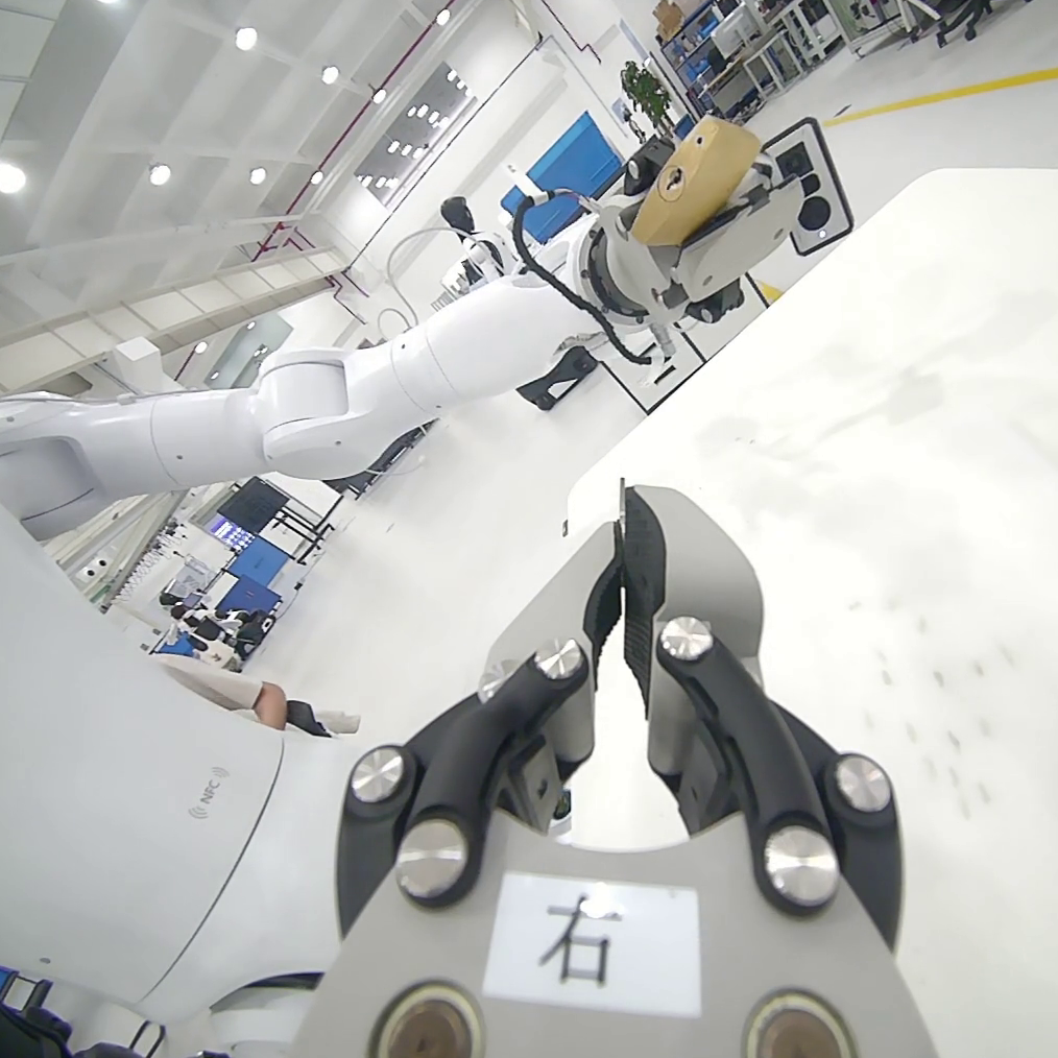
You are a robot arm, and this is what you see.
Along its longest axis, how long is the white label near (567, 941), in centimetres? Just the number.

2.2

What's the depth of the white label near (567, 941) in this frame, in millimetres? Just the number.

52

